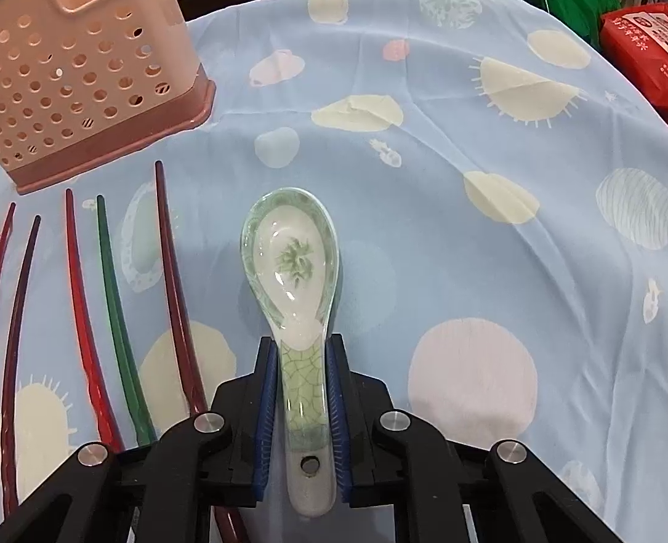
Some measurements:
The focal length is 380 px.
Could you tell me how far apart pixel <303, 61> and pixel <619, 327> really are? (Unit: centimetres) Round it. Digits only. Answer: 25
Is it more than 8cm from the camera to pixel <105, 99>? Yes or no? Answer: Yes
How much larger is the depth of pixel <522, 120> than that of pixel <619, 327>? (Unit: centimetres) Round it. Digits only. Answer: 7
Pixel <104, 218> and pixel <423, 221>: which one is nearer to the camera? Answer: pixel <423, 221>
